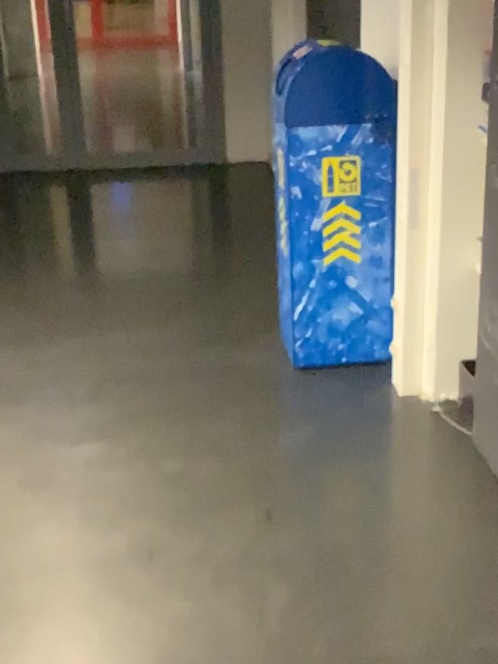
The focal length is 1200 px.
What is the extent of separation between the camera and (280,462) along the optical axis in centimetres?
352

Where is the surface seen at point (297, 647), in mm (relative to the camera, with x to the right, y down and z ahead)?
(105, 692, 2594)

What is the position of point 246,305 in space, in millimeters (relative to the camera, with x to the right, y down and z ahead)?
(-10, -107, 4895)

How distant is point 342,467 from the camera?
3.46 meters

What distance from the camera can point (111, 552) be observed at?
303 centimetres

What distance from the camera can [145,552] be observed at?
9.93ft

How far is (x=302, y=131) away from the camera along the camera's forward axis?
3988mm

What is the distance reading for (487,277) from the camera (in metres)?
3.33

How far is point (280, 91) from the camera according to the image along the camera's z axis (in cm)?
398

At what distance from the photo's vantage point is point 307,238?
13.5 ft

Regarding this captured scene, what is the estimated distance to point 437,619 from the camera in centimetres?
268
